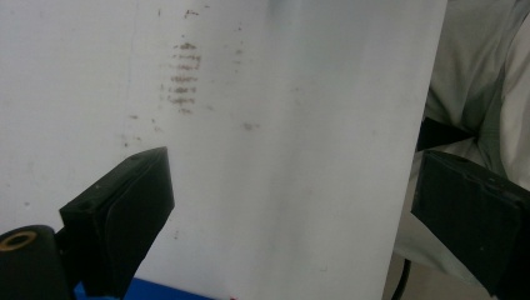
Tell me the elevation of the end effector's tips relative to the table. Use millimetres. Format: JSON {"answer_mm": 159}
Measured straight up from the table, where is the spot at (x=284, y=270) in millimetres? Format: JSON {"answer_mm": 0}
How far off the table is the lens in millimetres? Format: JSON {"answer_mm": 272}
